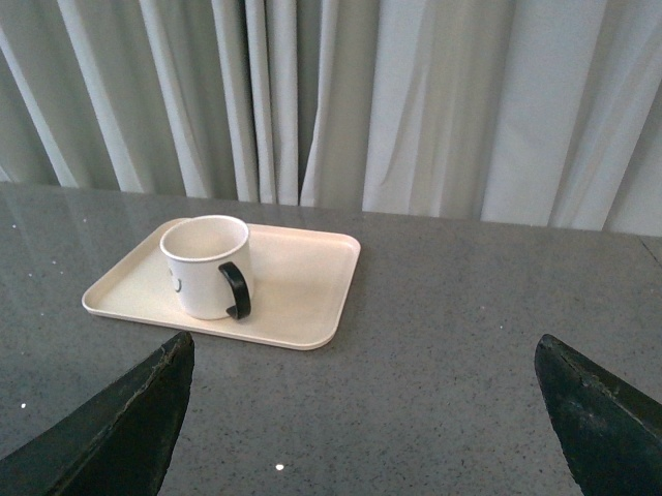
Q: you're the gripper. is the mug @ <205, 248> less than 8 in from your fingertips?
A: nope
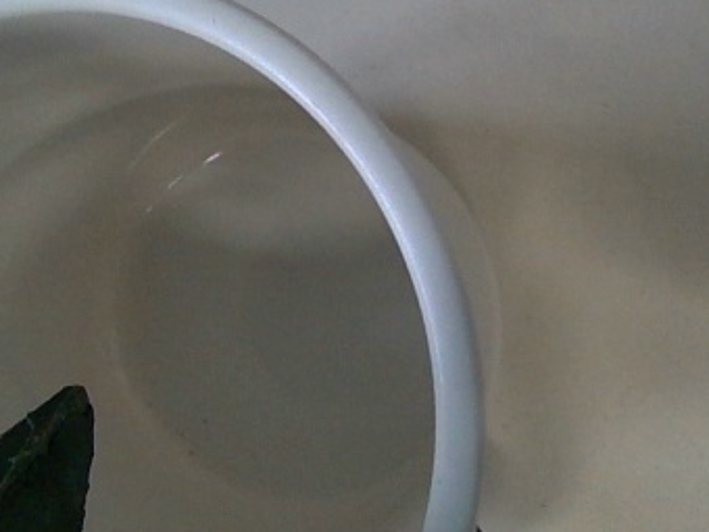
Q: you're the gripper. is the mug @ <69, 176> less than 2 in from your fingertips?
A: nope
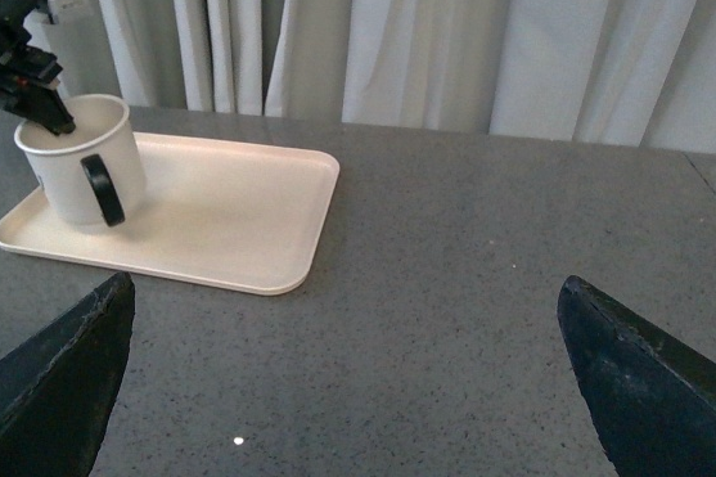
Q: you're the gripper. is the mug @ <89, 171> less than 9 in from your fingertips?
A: nope
